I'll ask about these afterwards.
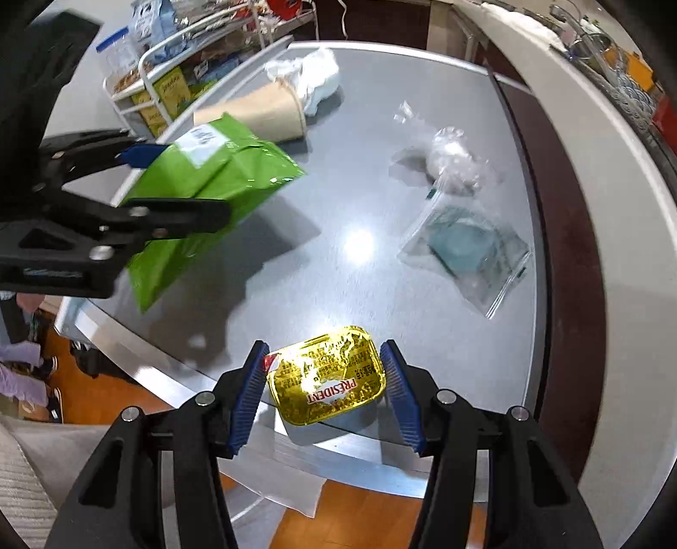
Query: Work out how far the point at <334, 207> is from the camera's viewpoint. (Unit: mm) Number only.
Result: 179
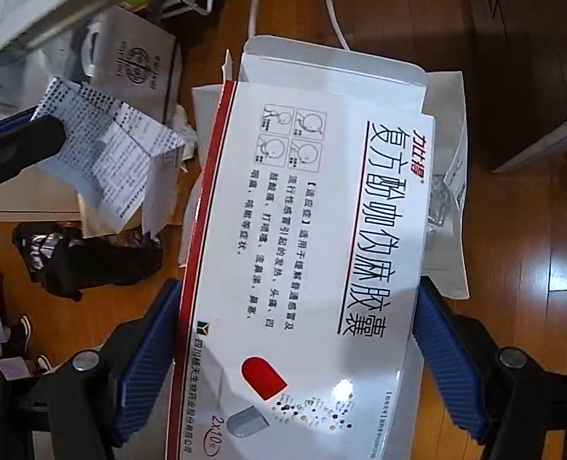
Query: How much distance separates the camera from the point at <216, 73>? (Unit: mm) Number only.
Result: 904
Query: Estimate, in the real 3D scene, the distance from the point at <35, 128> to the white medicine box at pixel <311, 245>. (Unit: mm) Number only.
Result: 114
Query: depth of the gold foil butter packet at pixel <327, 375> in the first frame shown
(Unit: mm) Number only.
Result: 105
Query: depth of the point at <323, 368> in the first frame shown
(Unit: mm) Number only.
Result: 106
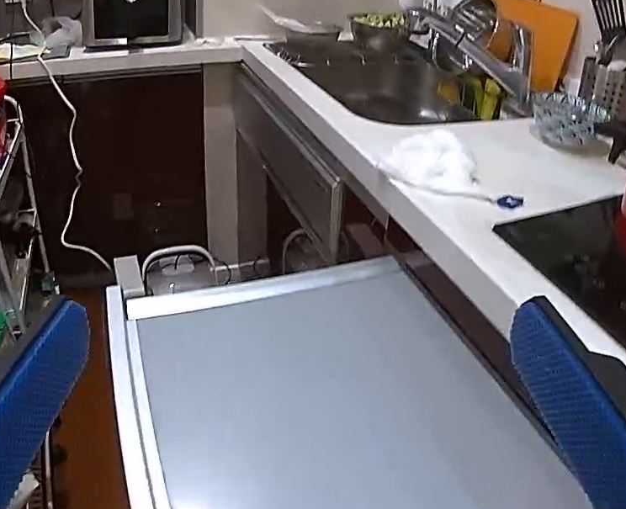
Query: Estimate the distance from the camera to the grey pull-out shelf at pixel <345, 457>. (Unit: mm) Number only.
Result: 455
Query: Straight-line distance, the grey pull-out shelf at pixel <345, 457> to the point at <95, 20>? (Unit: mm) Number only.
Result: 1169
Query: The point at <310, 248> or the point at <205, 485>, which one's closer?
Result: point at <205, 485>
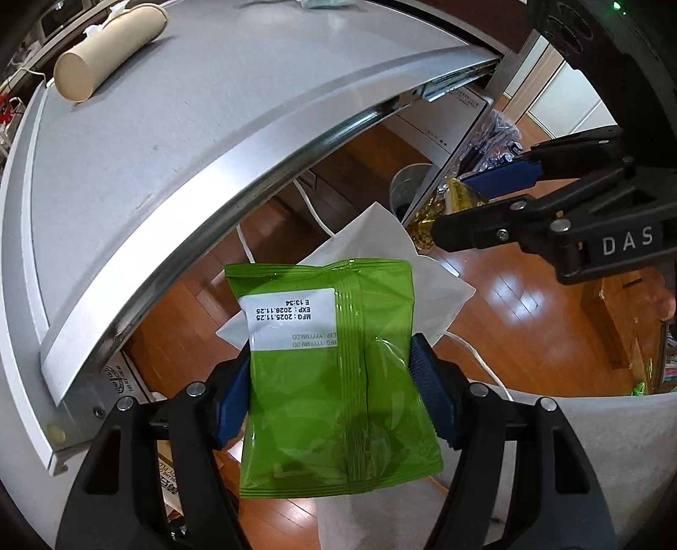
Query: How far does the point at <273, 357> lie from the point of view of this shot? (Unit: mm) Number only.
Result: 91
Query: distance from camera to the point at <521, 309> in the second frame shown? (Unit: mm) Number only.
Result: 661
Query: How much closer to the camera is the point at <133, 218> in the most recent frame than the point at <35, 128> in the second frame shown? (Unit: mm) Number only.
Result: 51
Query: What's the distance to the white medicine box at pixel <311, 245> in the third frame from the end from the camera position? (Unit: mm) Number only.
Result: 106
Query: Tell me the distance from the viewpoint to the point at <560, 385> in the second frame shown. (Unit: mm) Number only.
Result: 64
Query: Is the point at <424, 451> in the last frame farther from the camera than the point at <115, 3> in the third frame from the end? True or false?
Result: False.
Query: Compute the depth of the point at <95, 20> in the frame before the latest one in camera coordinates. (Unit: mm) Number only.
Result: 1123
